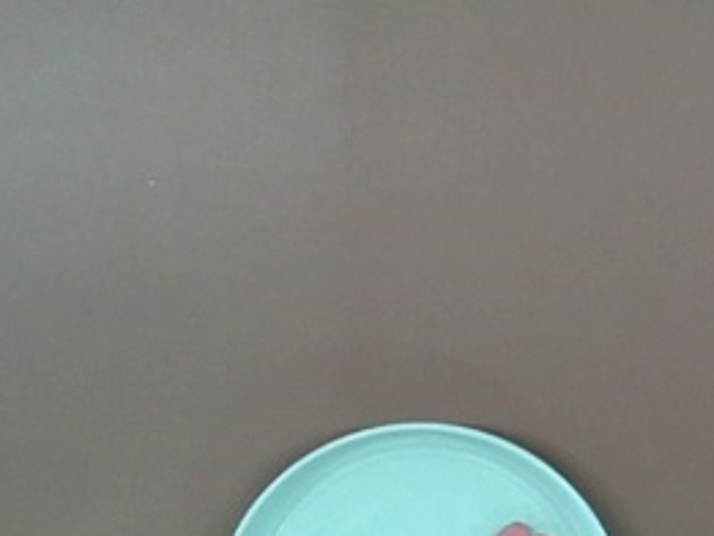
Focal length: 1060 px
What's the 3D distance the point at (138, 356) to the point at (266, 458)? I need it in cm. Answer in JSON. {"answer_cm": 8.1}
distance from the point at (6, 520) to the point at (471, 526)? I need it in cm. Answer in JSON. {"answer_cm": 23.4}
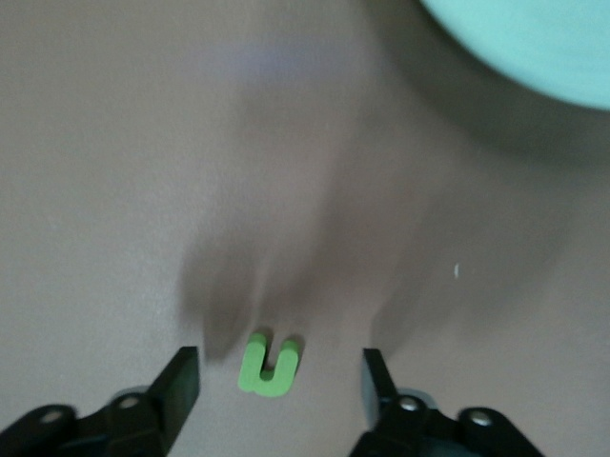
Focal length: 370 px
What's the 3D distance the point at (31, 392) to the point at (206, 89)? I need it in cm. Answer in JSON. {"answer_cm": 15.9}
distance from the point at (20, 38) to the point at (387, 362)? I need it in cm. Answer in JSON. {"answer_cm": 20.1}
